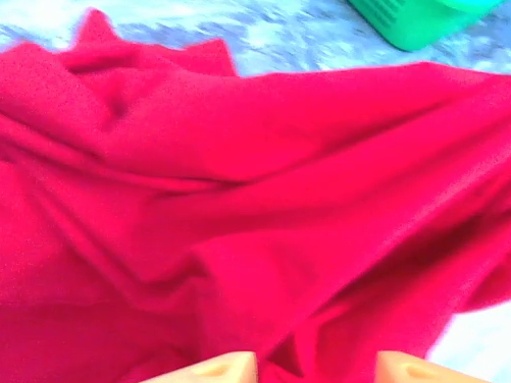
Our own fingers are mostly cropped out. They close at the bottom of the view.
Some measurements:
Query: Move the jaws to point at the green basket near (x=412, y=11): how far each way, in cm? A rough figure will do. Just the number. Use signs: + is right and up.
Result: [10, 9]
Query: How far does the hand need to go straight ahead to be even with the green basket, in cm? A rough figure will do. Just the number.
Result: 41
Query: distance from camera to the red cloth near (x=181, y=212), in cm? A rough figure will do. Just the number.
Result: 21
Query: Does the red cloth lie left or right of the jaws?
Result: left
